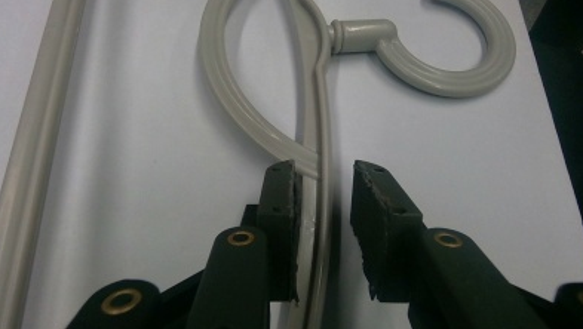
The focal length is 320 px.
[INFO] camera depth of pixel column 218, row 33 (metres): 0.140
[INFO] depth reading for pixel column 267, row 188 (metres): 0.083
[INFO] range pixel column 355, row 168 to pixel column 218, row 33 (metres): 0.089
[INFO] nearer item, pixel column 355, row 168 vs pixel column 290, row 33: pixel column 355, row 168
[INFO] relative depth pixel column 333, row 171 wrt pixel column 390, row 254 (metres): 0.032
[INFO] direct distance pixel column 333, row 171–pixel column 290, row 33 (metres): 0.081
